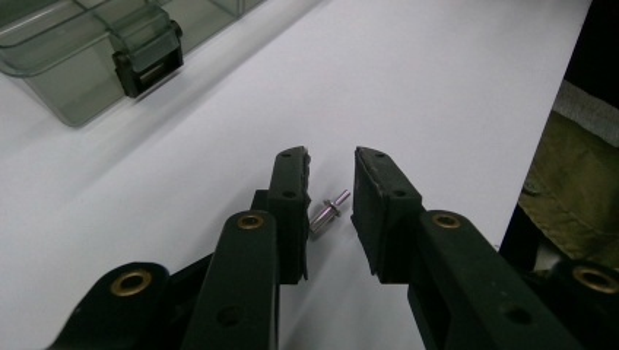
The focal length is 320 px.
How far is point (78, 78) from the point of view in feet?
0.354

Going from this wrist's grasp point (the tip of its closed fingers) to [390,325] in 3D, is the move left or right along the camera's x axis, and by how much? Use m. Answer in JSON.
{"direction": "right", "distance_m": 0.019}

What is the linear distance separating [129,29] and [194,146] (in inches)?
1.84

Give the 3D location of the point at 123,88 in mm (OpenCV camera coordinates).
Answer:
(-74, -35, 125)

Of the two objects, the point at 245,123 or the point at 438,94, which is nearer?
the point at 245,123

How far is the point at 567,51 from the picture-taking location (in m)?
0.207

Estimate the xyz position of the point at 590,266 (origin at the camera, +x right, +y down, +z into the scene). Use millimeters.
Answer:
(56, 18, 63)

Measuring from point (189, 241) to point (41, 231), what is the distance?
4.8cm

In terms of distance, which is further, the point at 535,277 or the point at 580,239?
the point at 580,239

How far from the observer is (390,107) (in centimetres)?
15.8

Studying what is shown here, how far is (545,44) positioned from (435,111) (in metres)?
0.113

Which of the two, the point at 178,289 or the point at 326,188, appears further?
the point at 326,188

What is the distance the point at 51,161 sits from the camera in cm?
11.7

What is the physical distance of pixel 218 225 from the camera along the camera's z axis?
0.117 meters

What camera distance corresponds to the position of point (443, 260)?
62 mm

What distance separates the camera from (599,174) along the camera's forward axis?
8.98 inches

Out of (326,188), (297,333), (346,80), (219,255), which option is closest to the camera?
(219,255)

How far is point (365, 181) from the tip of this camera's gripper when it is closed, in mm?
21

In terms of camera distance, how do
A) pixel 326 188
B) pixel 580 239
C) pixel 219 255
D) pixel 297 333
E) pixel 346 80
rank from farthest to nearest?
pixel 580 239 → pixel 346 80 → pixel 326 188 → pixel 297 333 → pixel 219 255

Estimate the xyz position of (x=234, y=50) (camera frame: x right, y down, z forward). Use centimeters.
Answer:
(-3.7, -6.2, 15.7)

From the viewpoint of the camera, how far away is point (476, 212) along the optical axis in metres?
0.139

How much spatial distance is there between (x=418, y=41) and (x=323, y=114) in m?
0.084

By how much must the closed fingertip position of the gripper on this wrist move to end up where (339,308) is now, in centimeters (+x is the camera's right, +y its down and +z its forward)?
(0.1, 4.5, 0.0)

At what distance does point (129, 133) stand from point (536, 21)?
26.2 cm

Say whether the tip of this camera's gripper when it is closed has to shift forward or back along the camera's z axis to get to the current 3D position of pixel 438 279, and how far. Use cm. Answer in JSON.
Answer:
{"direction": "back", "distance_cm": 4.8}

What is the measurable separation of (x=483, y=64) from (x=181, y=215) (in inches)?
7.24

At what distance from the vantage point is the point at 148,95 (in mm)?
137
